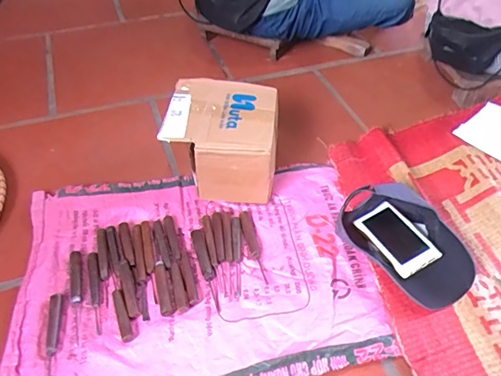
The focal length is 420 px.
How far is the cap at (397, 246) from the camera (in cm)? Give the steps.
Opposite edges: (351, 192), (467, 292)
Actual span ≈ 29.5 cm
Span in pixels = √((467 - 351)² + (292 - 192)²) = 153 px
Distance from the camera = focal length · actual span / span in pixels = 420 · 29.5 / 153 = 81.0 cm
